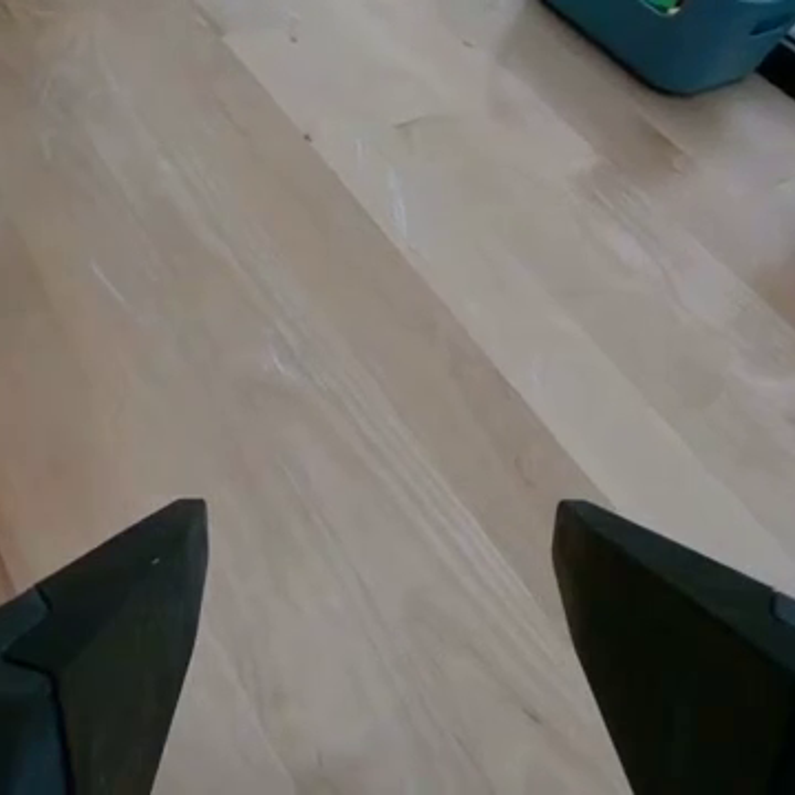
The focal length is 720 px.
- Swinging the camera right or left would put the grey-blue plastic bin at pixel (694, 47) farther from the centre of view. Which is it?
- left
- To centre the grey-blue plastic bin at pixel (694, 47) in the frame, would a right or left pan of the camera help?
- right
